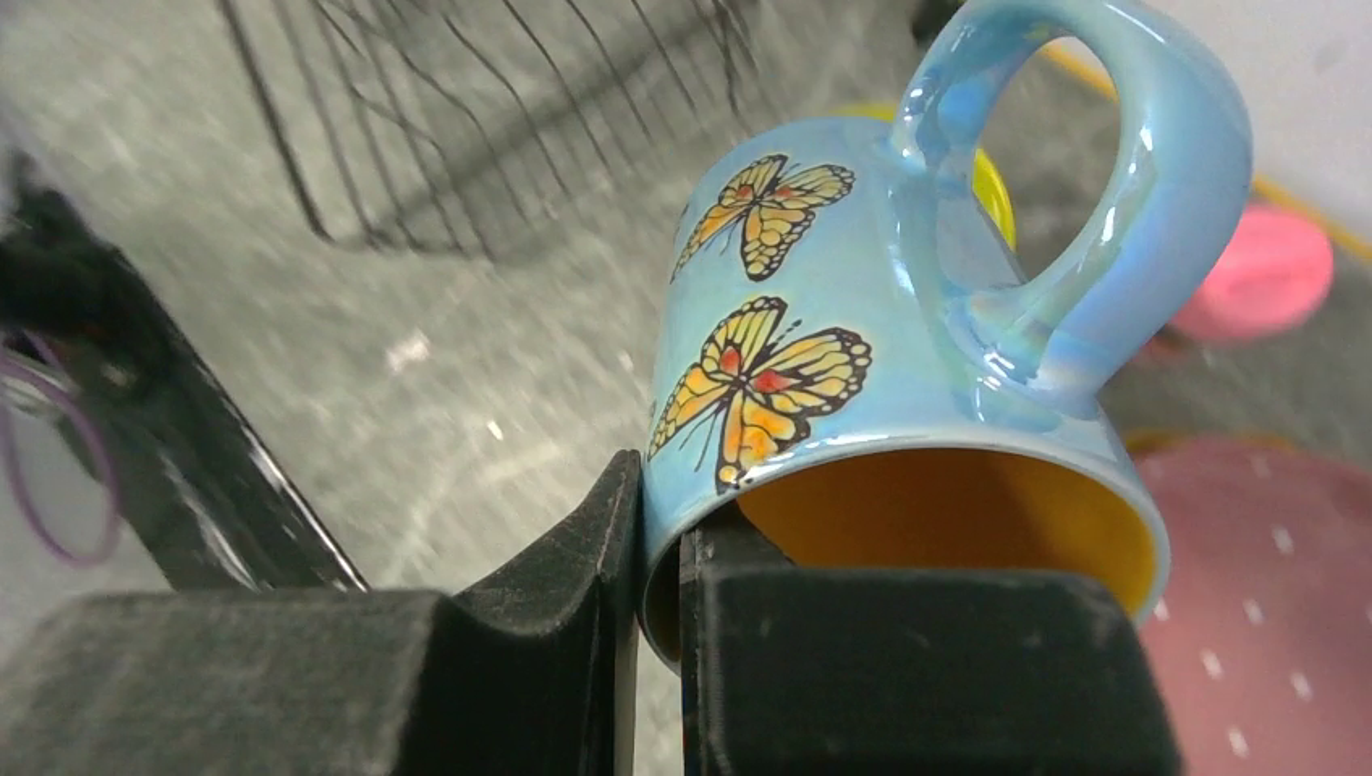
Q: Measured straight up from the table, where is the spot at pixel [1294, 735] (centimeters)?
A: It's 3.1 cm up.
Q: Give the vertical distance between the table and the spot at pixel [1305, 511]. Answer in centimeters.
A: Its height is 2.7 cm.
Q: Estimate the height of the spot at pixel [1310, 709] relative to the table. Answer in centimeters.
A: It's 3.1 cm up.
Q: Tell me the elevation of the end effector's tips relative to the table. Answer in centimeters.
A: I'd estimate 24.6 cm.
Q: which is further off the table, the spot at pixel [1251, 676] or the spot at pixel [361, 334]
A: It's the spot at pixel [1251, 676].
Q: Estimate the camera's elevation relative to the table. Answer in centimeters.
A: It's 39.0 cm up.
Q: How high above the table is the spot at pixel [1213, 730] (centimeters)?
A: Its height is 3.0 cm.
